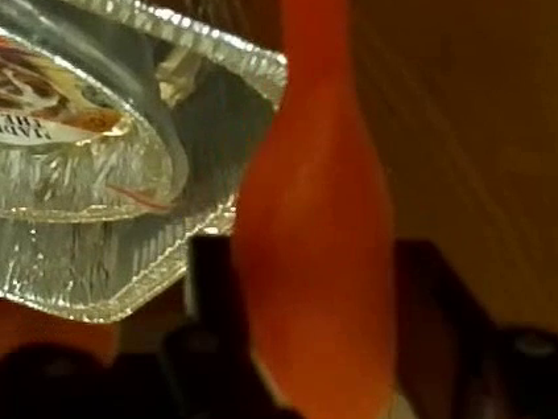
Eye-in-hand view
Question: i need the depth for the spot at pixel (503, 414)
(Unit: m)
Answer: around 0.12 m

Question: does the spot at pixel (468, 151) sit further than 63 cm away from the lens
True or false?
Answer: false

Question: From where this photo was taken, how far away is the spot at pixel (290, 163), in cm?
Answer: around 15 cm

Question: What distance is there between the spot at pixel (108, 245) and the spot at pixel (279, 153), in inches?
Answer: around 12 in

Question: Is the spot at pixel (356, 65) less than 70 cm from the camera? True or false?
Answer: true

